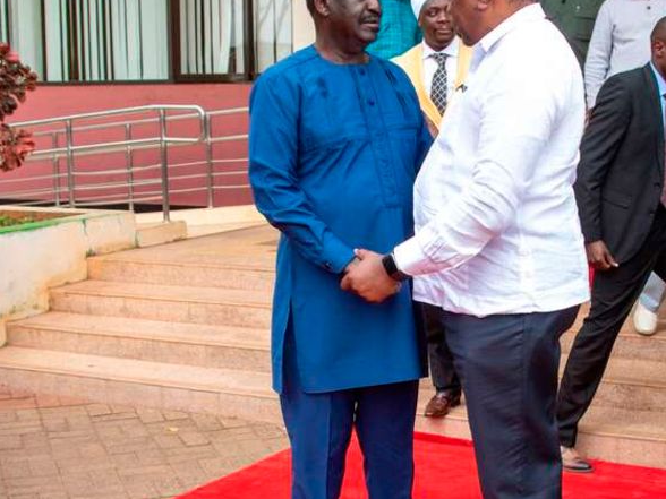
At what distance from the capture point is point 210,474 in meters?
5.64

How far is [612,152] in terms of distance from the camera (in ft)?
16.8

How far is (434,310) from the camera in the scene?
560 cm

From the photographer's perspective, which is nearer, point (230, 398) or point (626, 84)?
point (626, 84)

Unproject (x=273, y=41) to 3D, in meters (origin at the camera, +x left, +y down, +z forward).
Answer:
(0.61, -2.15, 12.20)

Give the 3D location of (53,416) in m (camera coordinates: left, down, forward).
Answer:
(1.56, 0.94, 6.82)

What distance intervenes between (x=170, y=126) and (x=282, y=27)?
5.15 ft

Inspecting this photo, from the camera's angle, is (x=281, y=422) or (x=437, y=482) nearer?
(x=437, y=482)

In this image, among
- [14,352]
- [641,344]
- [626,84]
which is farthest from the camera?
[14,352]

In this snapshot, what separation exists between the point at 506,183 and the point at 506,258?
270 mm

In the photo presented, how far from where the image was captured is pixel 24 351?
788 centimetres

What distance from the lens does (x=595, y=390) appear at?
5292 mm

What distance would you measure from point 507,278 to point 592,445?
7.88 feet

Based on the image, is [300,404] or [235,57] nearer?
[300,404]

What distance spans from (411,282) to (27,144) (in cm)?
458

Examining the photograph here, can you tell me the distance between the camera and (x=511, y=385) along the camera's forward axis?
11.1ft

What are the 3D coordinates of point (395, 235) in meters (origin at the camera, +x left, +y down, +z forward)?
(-0.20, -0.04, 3.81)

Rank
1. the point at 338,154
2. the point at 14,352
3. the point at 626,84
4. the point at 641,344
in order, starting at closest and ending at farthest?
1. the point at 338,154
2. the point at 626,84
3. the point at 641,344
4. the point at 14,352

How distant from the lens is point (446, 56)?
585cm

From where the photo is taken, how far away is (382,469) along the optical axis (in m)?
3.95

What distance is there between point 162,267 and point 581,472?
4001 mm

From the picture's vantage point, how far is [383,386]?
3.91 metres

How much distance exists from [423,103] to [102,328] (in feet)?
10.00
